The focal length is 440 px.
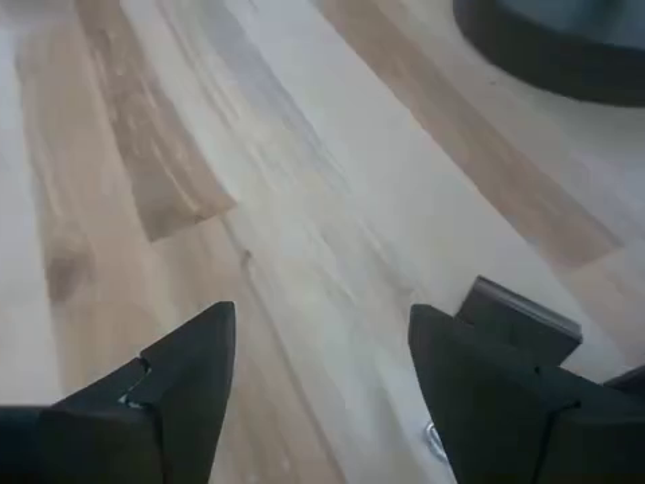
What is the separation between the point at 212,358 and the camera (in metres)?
0.082

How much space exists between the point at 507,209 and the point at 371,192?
2.09 inches

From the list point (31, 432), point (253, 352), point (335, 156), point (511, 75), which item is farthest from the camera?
point (511, 75)

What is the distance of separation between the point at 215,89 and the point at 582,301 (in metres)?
0.187

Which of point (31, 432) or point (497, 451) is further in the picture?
point (497, 451)

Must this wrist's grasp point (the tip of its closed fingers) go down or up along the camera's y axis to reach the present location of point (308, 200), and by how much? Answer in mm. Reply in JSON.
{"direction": "up", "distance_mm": 36}

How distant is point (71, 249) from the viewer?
17.4 cm

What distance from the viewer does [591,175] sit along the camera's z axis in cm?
18.6

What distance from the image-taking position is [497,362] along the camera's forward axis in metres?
0.076

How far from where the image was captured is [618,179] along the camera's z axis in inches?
7.26

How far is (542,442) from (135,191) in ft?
0.582

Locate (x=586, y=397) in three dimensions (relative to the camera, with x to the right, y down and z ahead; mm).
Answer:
(37, 22, 65)

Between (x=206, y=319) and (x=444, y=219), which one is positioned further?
(x=444, y=219)

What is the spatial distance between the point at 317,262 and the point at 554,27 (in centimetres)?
14.3

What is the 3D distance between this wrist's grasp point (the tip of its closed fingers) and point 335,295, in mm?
52

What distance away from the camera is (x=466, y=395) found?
8.2 cm

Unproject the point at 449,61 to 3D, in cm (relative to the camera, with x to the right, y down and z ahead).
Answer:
(6.3, -9.1, 22.6)

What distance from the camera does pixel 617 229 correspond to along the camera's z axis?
0.565 feet

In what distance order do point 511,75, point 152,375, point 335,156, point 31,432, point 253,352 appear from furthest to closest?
point 511,75 > point 335,156 > point 253,352 > point 152,375 > point 31,432

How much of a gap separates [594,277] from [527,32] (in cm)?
11.1

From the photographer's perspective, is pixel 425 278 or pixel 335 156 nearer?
pixel 425 278

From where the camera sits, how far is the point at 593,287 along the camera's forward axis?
16.0 centimetres

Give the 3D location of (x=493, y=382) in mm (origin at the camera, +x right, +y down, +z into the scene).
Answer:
(28, 23, 74)

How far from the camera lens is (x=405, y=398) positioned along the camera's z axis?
0.142 m

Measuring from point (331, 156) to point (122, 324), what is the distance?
0.365 ft

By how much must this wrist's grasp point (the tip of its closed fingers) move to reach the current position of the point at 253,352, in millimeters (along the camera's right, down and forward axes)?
(-25, 20, 41)

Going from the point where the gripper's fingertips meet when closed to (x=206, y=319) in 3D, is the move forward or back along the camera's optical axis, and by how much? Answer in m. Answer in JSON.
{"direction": "back", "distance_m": 0.018}
